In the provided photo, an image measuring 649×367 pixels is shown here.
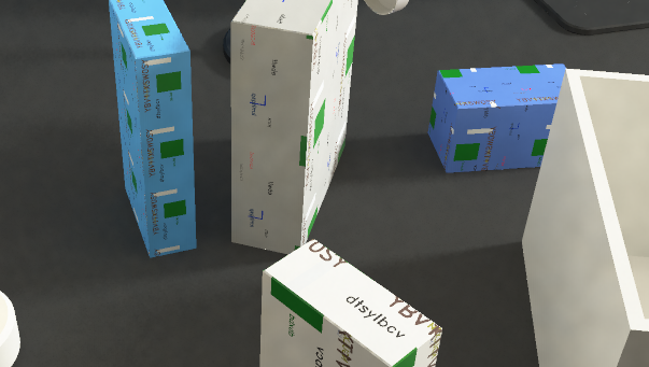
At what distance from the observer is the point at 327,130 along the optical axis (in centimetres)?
78.2

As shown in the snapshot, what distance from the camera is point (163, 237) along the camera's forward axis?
75.2 centimetres

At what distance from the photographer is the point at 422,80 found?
1.00 metres

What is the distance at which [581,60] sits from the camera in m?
1.05

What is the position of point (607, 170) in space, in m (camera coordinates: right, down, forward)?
(0.220, -0.010, 0.744)

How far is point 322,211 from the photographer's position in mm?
820

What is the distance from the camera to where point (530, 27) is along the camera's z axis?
1103 millimetres

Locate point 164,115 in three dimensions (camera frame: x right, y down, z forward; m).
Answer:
(-0.116, -0.049, 0.682)

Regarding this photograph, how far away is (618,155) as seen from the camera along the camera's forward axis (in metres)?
0.73

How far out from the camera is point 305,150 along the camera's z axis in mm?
705

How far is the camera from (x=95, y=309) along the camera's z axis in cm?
71.3
